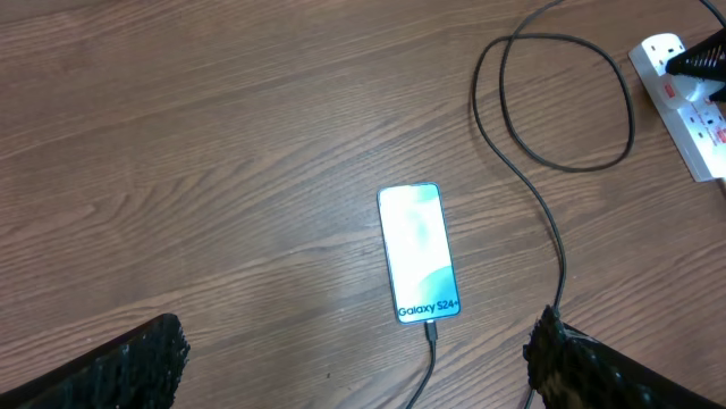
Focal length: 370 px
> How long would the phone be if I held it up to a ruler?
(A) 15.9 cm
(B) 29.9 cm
(A)
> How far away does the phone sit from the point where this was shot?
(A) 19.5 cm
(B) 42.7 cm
(B)
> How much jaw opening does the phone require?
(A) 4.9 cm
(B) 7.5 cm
(B)
